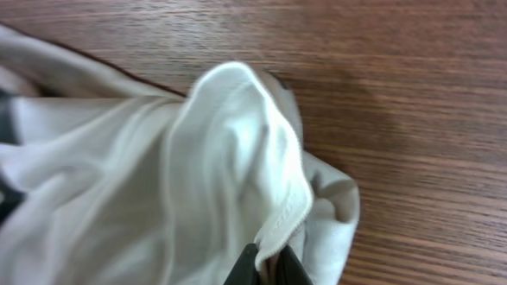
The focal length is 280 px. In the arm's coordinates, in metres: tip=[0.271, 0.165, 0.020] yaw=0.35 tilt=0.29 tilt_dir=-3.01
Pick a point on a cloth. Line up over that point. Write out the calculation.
Cloth: at (165, 178)
Going straight down, the gripper lands at: (293, 209)
Gap right in the image ≈ -0.057 m
Gap up in the image ≈ 0.011 m
Image right, in the arm's axes = (cos(yaw), sin(yaw)) = (cos(0.35), sin(0.35)) = (0.939, 0.343)
Image up, in the arm's axes = (-sin(yaw), cos(yaw)) = (-0.343, 0.939)
Move = gap right * image right + gap up * image up = -0.057 * (0.939, 0.343) + 0.011 * (-0.343, 0.939) = (-0.057, -0.009) m
Goal = tip + move = (0.271, 0.165) + (-0.057, -0.009) = (0.214, 0.156) m
Length of the move = sqrt((-0.057)^2 + (-0.009)^2) = 0.058 m
Lined up to begin with (within 0.02 m)? 0.058 >= 0.02, so no
